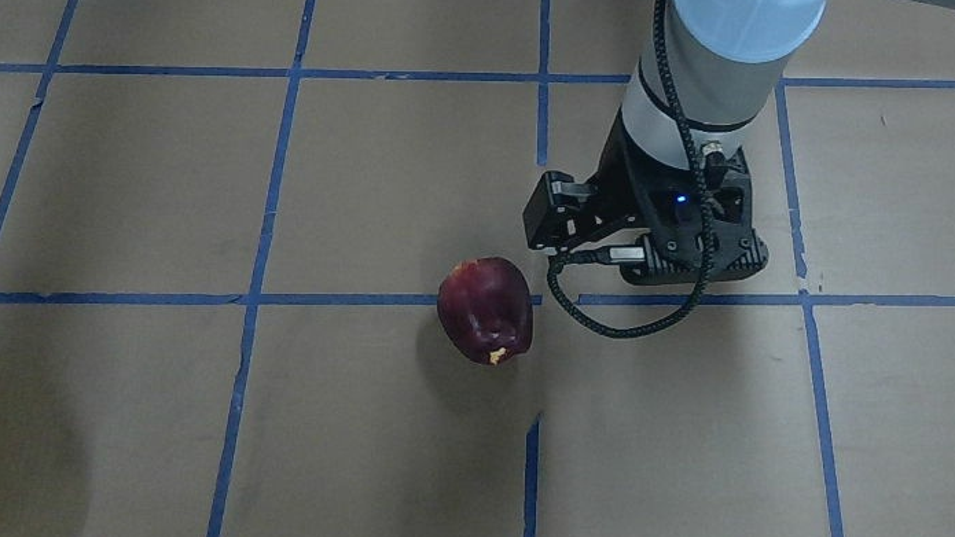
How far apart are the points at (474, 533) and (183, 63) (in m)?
0.545
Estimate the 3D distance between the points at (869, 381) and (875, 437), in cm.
4.9
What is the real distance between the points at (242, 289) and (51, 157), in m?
0.240
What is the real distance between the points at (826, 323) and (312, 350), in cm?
45.1
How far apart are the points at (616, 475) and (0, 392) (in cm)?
51.3
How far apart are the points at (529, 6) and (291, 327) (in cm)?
40.5
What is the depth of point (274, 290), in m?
0.846
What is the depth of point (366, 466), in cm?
77.5
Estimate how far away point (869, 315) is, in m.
0.861
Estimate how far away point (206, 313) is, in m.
0.831
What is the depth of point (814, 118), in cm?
96.0
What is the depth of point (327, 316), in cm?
83.5
